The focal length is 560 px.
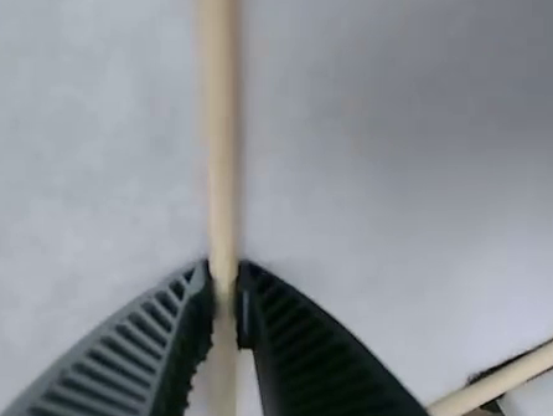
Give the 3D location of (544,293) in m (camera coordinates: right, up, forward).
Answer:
(0.067, -0.021, 0.145)

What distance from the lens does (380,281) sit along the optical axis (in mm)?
129

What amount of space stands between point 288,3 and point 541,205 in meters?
0.078

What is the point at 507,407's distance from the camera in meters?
0.172

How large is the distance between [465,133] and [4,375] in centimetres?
10.7

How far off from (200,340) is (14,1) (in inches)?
2.79

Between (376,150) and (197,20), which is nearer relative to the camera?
(197,20)

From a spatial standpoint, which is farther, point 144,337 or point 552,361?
point 552,361

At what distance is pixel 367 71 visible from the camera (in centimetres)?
9.4

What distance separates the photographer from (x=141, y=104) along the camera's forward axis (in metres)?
0.089

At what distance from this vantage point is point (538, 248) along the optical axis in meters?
0.136

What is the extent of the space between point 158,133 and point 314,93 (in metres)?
0.027

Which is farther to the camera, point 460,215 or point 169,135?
point 460,215

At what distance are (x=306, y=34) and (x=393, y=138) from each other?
28mm

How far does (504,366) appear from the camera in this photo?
0.539ft

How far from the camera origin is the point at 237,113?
96 millimetres

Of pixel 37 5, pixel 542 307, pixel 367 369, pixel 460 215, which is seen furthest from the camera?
pixel 542 307

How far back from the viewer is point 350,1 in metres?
0.086

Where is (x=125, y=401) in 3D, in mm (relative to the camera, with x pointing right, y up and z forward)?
(-24, -31, 91)

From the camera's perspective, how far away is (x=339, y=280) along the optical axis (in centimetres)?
12.6

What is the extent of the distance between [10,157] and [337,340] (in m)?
0.065

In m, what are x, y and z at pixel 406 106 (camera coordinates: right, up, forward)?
(0.023, 0.018, 0.100)

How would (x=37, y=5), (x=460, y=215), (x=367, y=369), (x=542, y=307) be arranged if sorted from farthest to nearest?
1. (x=542, y=307)
2. (x=460, y=215)
3. (x=367, y=369)
4. (x=37, y=5)
